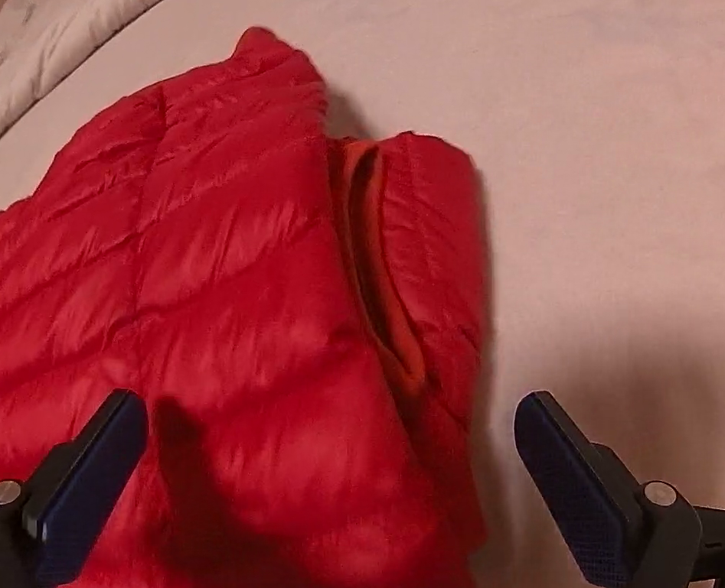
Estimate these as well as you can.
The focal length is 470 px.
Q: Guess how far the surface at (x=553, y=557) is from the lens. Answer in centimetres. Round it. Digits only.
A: 12
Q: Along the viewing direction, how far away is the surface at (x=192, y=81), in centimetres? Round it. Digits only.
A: 21
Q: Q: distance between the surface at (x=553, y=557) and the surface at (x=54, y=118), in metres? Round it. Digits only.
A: 0.68
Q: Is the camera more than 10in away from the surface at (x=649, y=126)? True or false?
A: false
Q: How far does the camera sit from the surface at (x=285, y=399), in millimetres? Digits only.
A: 107
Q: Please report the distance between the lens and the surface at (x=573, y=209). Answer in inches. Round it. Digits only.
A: 7
